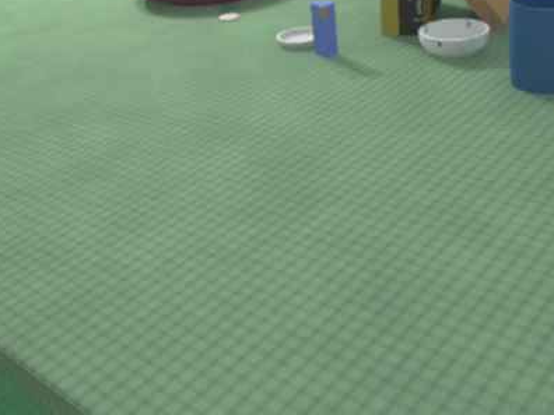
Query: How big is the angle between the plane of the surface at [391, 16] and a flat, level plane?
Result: 90 deg
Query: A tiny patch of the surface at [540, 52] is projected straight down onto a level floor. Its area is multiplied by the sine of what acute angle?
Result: 3 deg
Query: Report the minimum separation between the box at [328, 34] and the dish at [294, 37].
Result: 1.6 centimeters
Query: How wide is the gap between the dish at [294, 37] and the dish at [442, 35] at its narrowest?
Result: 10.7 centimeters
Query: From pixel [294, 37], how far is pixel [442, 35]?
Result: 16.1 centimeters
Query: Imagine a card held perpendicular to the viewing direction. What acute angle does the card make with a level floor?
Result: 59 deg
